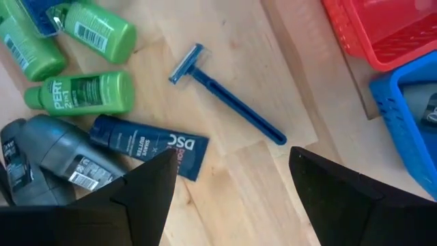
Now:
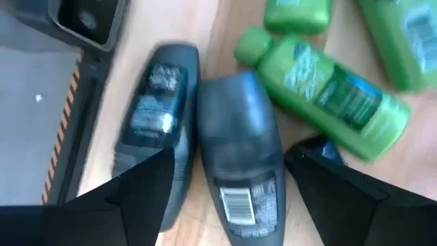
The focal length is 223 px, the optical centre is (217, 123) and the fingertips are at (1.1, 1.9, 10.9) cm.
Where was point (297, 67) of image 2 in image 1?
[54, 95]
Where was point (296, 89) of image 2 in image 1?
[62, 106]
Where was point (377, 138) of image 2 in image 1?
[110, 101]
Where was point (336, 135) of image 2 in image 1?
[99, 112]
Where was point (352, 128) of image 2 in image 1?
[98, 104]
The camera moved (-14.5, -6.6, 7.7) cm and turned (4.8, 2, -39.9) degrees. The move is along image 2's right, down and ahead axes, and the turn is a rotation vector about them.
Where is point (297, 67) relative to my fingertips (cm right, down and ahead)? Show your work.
In image 1: (54, 95)
Lens distortion: small
Corrected for the turn = (54, 95) rotated by (-4.8, -2, 39.9) degrees = (97, 12)
Shift in x = 97 - 297 = -200 px
Pixels from centre = 97 - 217 = -120 px
Depth = (focal length * move right - pixels from centre * move ahead) / shift = (223 * (-14.5) - (-120) * 7.7) / (-200) = (-3233.5 - (-924)) / (-200) = -2309.5 / (-200) = 11.5 cm
Right of the camera = (x - centre x) * depth / focal length = (297 - 217) * 11.5 / 223 = 4.1 cm
Down from the camera = (y - centre y) * depth / focal length = (67 - 123) * 11.5 / 223 = -2.9 cm
From the fingertips = (right, down, depth) - fingertips = (4.1, -2.9, 11.5) - (1.1, 1.9, 10.9) = (3.0, -4.8, 0.6) cm
If I closed now, would that point be between the fingertips? no
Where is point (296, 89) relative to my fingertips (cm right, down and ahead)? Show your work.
In image 1: (62, 106)
Lens distortion: small
Corrected for the turn = (62, 106) rotated by (-4.8, -2, 39.9) degrees = (96, 25)
Shift in x = 96 - 296 = -200 px
Pixels from centre = 96 - 217 = -121 px
Depth = (focal length * move right - pixels from centre * move ahead) / shift = (223 * (-14.5) - (-121) * 7.7) / (-200) = (-3233.5 - (-931.7)) / (-200) = -2301.8 / (-200) = 11.5 cm
Right of the camera = (x - centre x) * depth / focal length = (296 - 217) * 11.5 / 223 = 4.1 cm
Down from the camera = (y - centre y) * depth / focal length = (89 - 123) * 11.5 / 223 = -1.8 cm
From the fingertips = (right, down, depth) - fingertips = (4.1, -1.8, 11.5) - (1.1, 1.9, 10.9) = (3.0, -3.7, 0.6) cm
If I closed now, would that point be between the fingertips? no
